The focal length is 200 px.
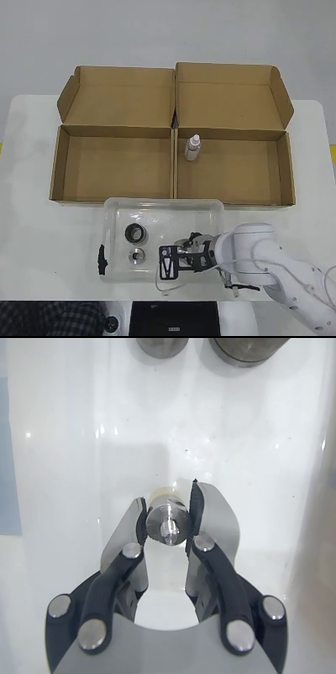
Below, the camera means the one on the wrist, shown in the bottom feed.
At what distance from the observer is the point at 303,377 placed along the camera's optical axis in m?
0.128

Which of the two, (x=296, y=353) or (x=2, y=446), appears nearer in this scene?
(x=296, y=353)

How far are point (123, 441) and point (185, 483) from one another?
0.056 metres

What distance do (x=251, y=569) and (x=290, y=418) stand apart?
0.416ft

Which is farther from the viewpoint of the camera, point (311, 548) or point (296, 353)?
point (311, 548)

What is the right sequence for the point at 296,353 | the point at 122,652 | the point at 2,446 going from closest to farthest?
the point at 122,652 < the point at 296,353 < the point at 2,446

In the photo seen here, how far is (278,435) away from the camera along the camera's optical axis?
0.458 ft

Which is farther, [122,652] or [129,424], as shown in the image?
[129,424]

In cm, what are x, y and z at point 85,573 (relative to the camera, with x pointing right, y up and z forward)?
(-7.2, -5.9, 17.5)

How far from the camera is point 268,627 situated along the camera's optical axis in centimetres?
6.3

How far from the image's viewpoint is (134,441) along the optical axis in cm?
14.4

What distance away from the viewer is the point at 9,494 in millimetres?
157

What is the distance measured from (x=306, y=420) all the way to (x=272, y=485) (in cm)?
5.3

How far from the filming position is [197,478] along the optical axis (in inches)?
5.91

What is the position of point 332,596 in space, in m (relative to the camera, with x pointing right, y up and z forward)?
(0.115, -0.064, 0.129)

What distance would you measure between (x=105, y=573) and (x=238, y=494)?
0.114 metres

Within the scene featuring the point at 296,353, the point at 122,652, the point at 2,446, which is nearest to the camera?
the point at 122,652

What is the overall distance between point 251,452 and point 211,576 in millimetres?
104

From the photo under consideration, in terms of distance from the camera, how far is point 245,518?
0.158 metres

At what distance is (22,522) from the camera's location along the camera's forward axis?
163 mm

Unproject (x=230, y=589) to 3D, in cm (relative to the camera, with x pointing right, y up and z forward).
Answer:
(2.2, -3.0, 7.0)

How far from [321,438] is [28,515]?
0.776 ft

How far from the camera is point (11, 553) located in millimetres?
172
